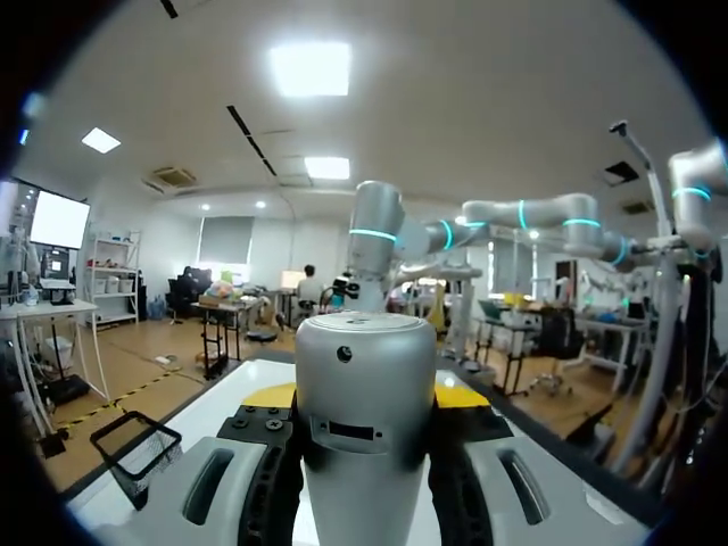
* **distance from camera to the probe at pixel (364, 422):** 7 centimetres.
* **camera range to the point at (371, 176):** 343 centimetres.
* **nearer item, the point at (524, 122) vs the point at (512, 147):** The point at (524, 122).
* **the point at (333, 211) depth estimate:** 471 centimetres.
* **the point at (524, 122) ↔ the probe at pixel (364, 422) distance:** 266 centimetres.
